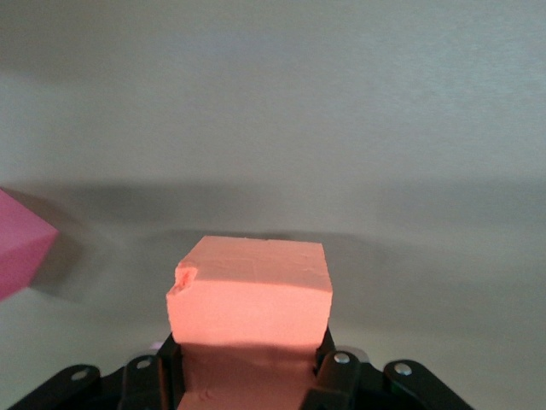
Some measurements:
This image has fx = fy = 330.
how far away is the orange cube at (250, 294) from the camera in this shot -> 4.7 inches
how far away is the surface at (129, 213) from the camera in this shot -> 9.5 inches
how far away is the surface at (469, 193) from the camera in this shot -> 8.5 inches
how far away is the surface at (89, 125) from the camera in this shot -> 9.1 inches
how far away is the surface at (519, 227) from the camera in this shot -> 8.6 inches
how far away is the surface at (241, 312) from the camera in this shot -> 4.7 inches
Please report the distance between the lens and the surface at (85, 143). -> 9.2 inches
